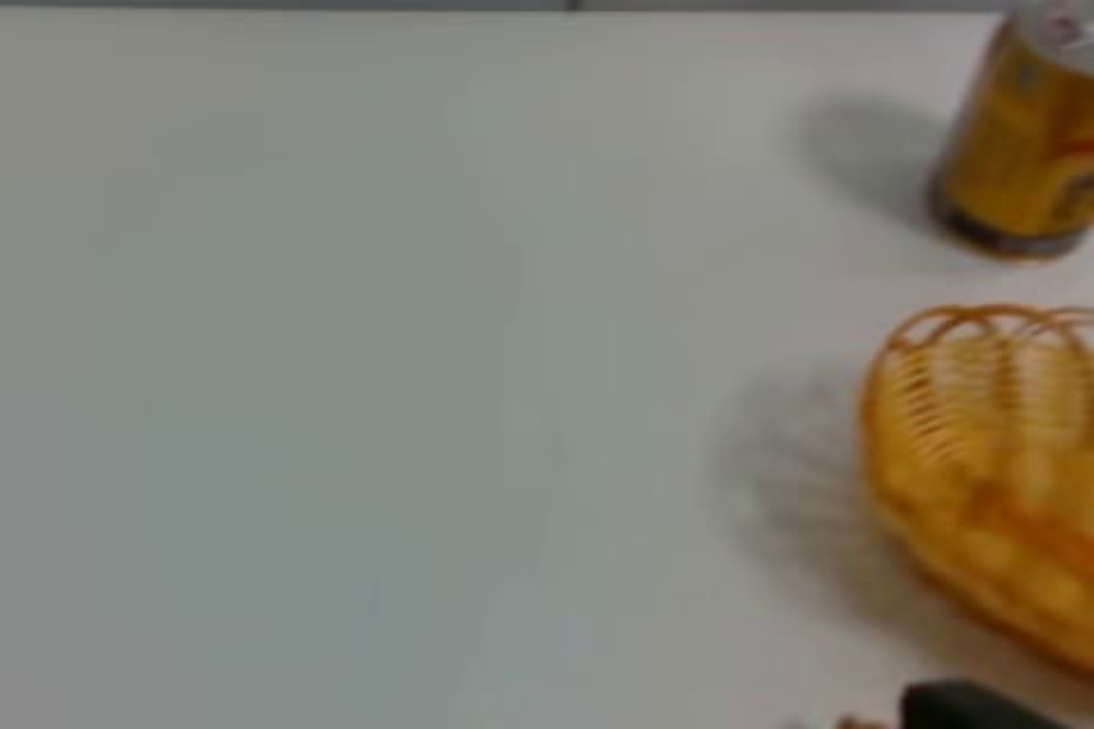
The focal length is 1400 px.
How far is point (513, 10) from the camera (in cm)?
67.6
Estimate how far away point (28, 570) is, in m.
0.442
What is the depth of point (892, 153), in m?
0.582
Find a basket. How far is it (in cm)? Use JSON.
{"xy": [979, 393], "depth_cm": 45.7}
